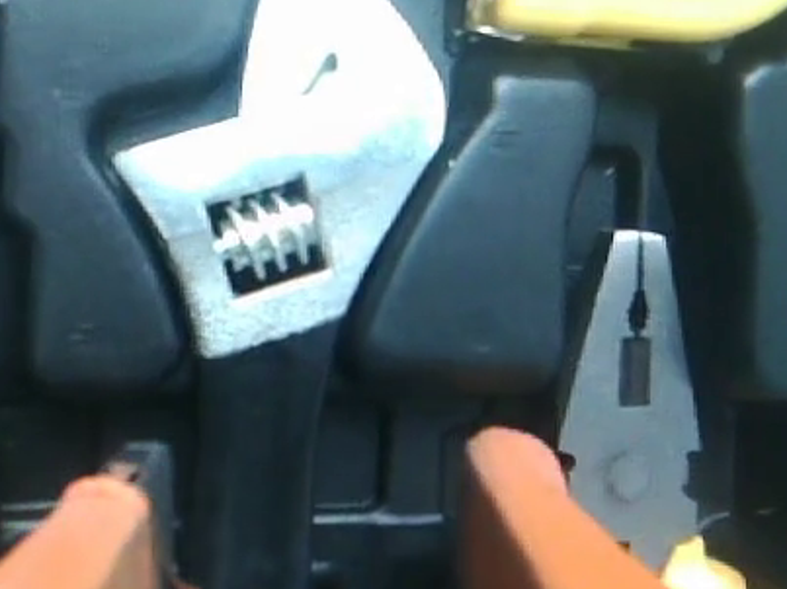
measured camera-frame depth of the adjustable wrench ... 14.3 cm
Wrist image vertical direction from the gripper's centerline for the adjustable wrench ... Up
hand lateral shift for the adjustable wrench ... 0.6 cm left
